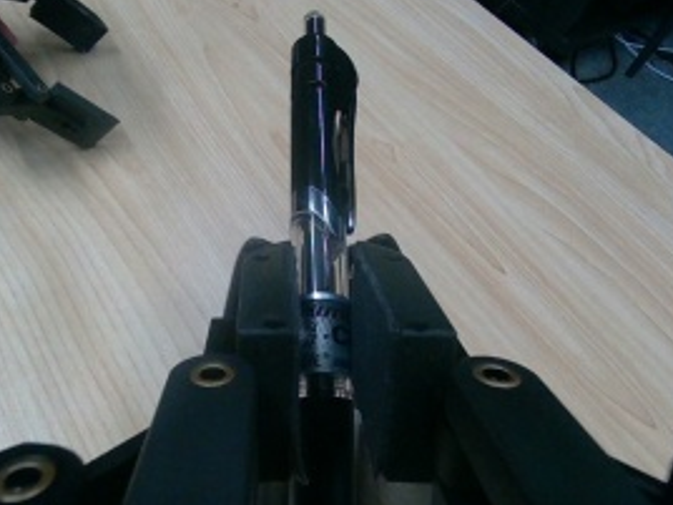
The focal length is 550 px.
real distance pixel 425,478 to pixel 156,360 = 6.8 in
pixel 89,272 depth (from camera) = 9.6 in
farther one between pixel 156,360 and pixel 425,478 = pixel 156,360
